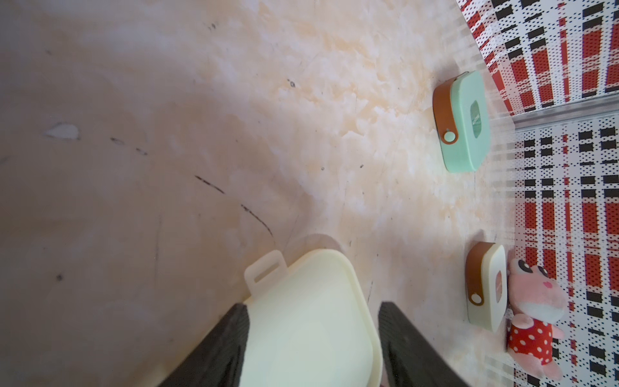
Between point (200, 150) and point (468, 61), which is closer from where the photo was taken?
point (200, 150)

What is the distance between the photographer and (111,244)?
0.252ft

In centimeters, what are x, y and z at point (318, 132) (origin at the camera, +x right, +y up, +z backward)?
(0.4, 3.6, -14.0)

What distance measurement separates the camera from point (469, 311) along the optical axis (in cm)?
31.1

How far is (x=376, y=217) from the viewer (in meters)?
0.179

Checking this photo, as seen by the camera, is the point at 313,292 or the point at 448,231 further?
the point at 448,231

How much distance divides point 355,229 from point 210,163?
0.352ft

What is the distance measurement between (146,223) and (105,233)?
11mm

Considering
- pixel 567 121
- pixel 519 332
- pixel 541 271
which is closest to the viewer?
pixel 519 332

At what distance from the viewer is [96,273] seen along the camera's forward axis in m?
0.074

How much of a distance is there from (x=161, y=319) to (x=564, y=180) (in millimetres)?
855

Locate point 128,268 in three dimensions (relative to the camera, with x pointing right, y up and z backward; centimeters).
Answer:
(-6.8, -2.6, -8.0)

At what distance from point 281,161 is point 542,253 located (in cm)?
77.6

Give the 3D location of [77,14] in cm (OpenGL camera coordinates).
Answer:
(-7.9, 5.6, -7.3)

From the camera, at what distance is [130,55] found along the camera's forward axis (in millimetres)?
81

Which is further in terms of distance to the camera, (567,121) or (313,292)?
(567,121)

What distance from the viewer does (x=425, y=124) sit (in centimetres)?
23.9

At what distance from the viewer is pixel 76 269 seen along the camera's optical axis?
2.81 inches

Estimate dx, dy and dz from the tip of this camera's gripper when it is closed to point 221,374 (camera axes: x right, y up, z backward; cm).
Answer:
(-3.1, -0.7, 2.2)

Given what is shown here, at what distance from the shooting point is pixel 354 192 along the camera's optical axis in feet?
0.530

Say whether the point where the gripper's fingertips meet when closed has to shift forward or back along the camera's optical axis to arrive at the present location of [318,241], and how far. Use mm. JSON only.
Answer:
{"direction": "forward", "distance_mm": 43}

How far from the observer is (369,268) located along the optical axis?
171 mm

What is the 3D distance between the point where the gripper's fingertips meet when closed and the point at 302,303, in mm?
35

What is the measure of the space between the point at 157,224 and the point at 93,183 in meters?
0.023

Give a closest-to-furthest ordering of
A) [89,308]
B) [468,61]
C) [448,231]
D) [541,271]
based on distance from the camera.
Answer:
1. [89,308]
2. [448,231]
3. [468,61]
4. [541,271]

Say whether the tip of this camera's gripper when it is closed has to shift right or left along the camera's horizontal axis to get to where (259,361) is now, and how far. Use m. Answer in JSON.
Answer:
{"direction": "left", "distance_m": 0.027}

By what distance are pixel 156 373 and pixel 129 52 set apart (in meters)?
0.115
